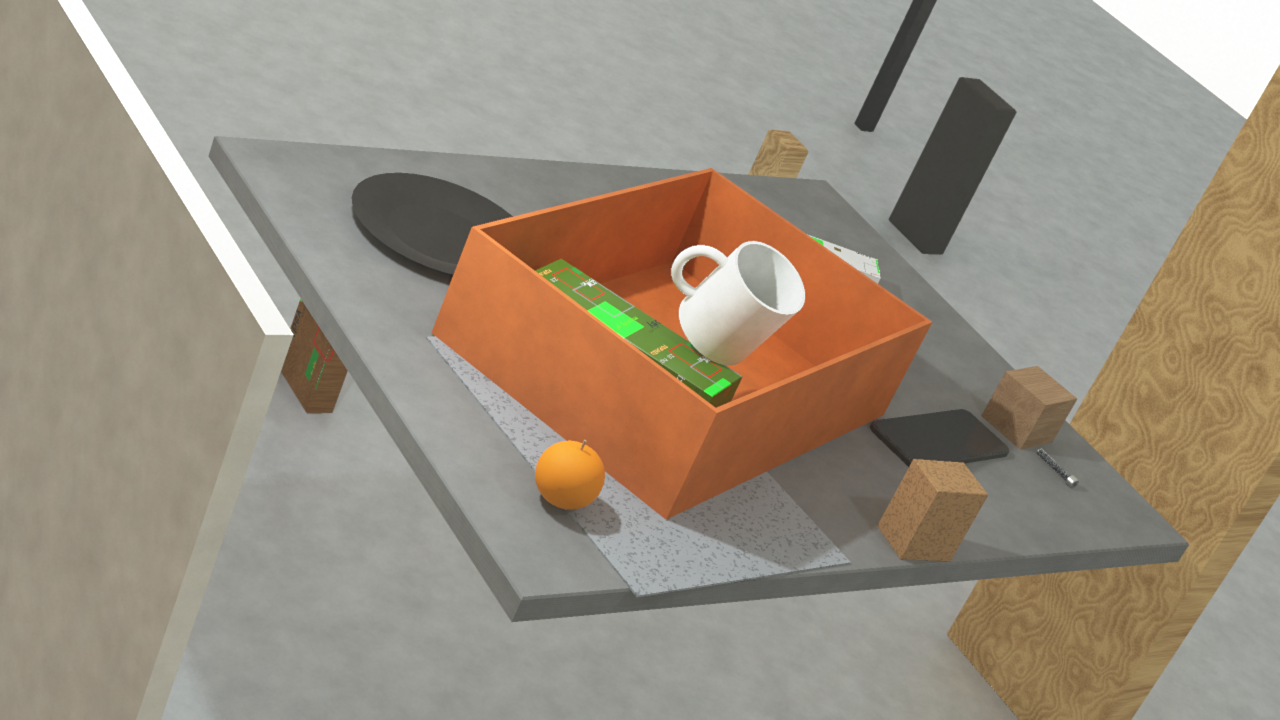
Looking at this photo, is the bolt @ column 1059, row 469 or the mug @ column 731, row 306 farther from where the picture was taken? The bolt
Depth of the phone @ column 939, row 437 from the viewer? Measure in cm. No need to be exact. 212 centimetres
Is the spot at pixel column 742, row 330 nearer than 140 centimetres to the camera or not? (yes/no) No
Find the distance between the box @ column 932, row 510 and the camera. Measure in cm. No need to be exact. 188 centimetres
What's the range from the camera to the spot at pixel column 731, row 351? Measure in cm. No need to be exact. 191 centimetres
Along the viewing direction, how far away is the spot at pixel column 628, row 163? Measure in cm. No need to be exact. 460 centimetres
depth of the spot at pixel column 789, row 392
Measure in cm. No need to be exact. 186 centimetres
